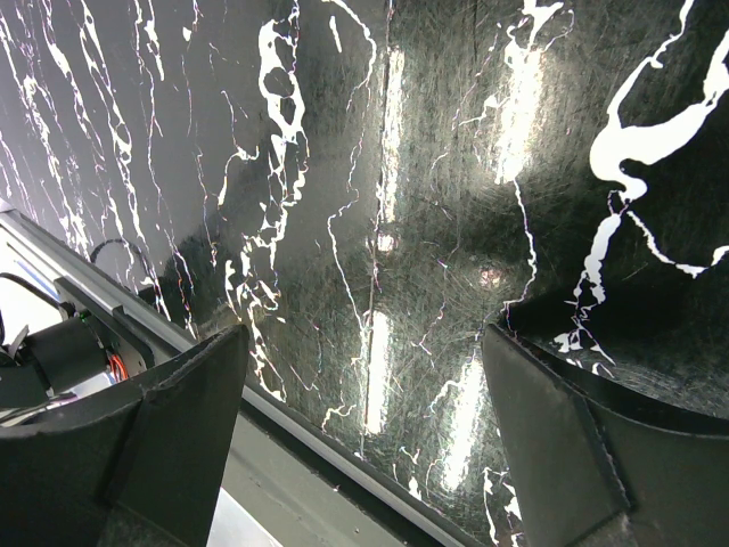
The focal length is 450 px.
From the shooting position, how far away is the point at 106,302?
42.2 cm

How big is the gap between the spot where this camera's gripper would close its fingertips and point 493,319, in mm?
45

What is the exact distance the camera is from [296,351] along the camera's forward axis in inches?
9.43

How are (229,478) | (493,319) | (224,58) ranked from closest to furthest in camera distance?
(493,319) → (224,58) → (229,478)

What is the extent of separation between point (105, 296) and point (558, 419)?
443 mm

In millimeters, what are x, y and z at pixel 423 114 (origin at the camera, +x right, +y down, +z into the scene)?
(17, -51, 140)

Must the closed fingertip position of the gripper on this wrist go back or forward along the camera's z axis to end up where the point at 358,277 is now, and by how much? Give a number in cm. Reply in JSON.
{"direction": "forward", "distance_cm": 3.8}

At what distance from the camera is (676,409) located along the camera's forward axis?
0.260 feet

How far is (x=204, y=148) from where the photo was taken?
22.4 cm

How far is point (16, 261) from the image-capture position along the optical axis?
632 millimetres

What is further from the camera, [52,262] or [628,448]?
[52,262]

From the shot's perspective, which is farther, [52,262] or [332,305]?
[52,262]

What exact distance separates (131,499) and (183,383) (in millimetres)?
26

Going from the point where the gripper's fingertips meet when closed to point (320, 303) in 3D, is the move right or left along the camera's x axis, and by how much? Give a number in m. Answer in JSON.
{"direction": "left", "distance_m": 0.021}

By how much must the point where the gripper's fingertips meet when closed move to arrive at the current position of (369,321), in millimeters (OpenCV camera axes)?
(2, -1, 43)

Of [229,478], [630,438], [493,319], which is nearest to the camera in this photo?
[630,438]

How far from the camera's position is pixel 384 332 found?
0.621 feet

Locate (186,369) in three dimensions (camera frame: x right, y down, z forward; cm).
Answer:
(-4.2, 2.1, 10.3)

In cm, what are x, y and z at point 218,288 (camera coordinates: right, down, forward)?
(-9.1, 0.6, 27.0)

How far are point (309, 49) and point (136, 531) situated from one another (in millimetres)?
152

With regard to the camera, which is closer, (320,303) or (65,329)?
(320,303)

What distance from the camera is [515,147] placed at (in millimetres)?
125

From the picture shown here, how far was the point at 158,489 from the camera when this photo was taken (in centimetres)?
8.6

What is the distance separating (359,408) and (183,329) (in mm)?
172

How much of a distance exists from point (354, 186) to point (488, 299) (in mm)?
65

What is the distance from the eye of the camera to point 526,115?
120mm

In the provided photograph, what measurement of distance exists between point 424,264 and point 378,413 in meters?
0.087
